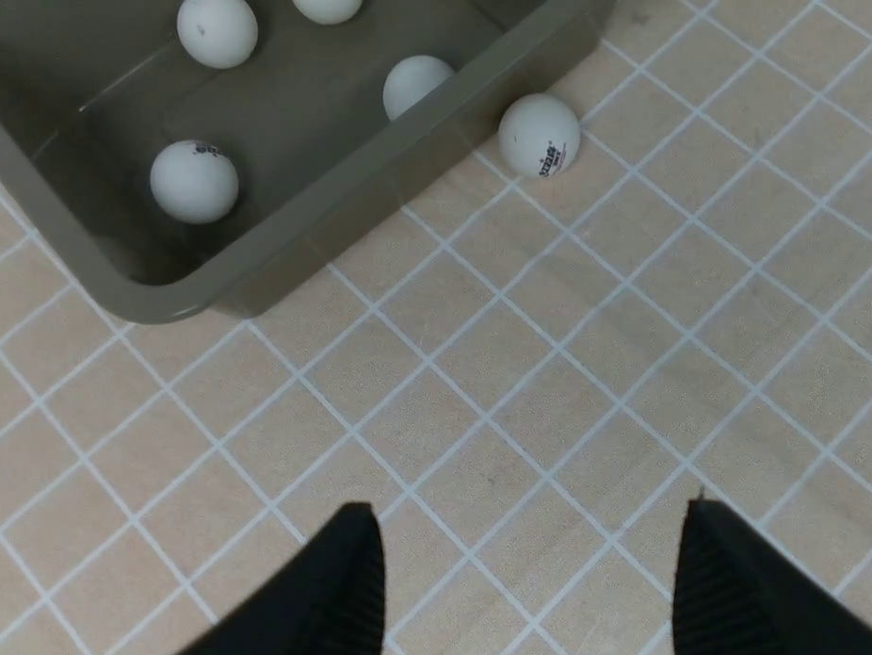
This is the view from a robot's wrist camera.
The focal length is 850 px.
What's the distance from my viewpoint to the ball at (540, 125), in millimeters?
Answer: about 401 millimeters
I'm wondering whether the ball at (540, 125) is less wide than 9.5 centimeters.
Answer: yes
